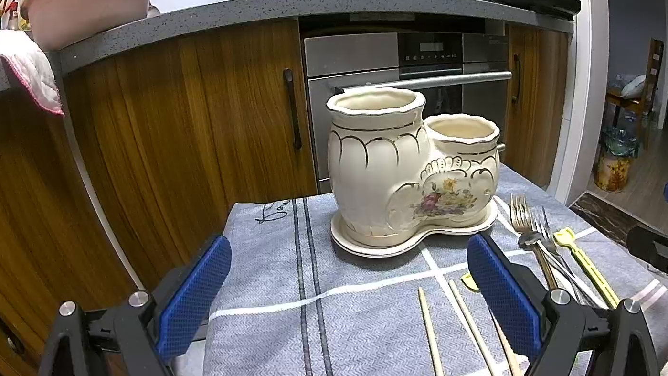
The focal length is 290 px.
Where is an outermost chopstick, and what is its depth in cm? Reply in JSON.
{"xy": [422, 300], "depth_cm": 22.6}
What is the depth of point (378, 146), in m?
0.23
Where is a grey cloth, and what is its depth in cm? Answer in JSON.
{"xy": [287, 356], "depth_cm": 18.2}
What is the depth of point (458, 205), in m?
0.26
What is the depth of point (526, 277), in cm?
7.5
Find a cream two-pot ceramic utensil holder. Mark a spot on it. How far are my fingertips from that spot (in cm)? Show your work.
Where the fingertips would meet: pixel (345, 232), depth ≈ 13.1 cm
Cream two-pot ceramic utensil holder: pixel (404, 175), depth ≈ 23.2 cm
Forward = object depth - fingertip depth = 23.2 - 13.1 = 10.1 cm
Right of the fingertips ≈ 4.6 cm
Down from the fingertips ≈ -1.9 cm
Total distance = √(forward² + right² + down²) = √(10.1² + 4.6² + (-1.9)²) = 11.3 cm
